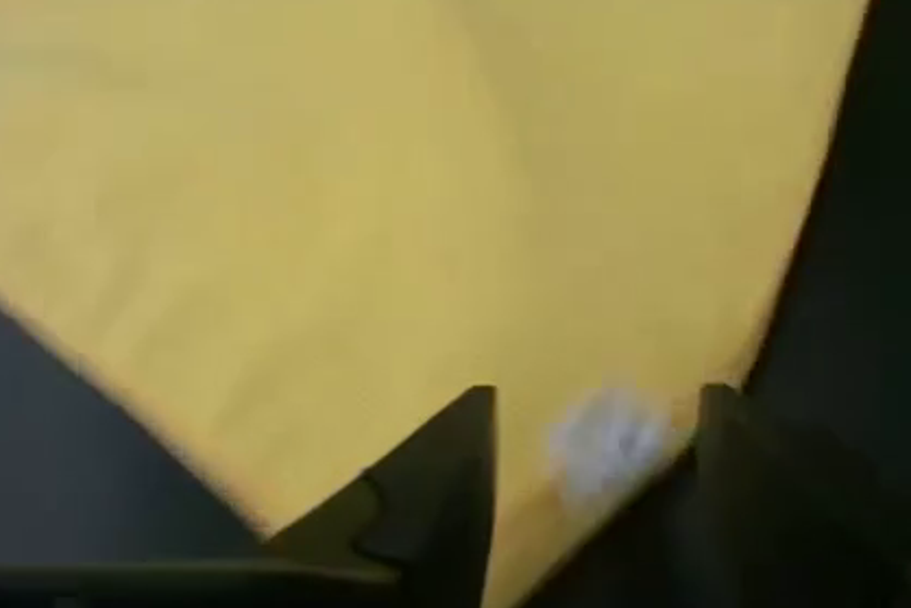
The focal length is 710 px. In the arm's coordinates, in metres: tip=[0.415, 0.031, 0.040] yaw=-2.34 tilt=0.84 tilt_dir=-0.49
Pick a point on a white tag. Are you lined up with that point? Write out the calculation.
White tag: pixel (602, 441)
Going straight down, the gripper lands at: (648, 474)
Gap right in the image ≈ -0.009 m
Gap up in the image ≈ 0.008 m
Image right, in the arm's axes = (cos(yaw), sin(yaw)) = (cos(-2.34), sin(-2.34)) = (-0.696, -0.718)
Image up, in the arm's axes = (-sin(yaw), cos(yaw)) = (0.718, -0.696)
Move = gap right × image right + gap up × image up = -0.009 × (-0.696, -0.718) + 0.008 × (0.718, -0.696) = (0.012, 0.001) m
New position = tip + move = (0.415, 0.031) + (0.012, 0.001) = (0.427, 0.032) m
Length of the move = √(0.012² + 0.001²) = 0.012 m
Lined up (within 0.02 m)? 0.012 < 0.02, so yes
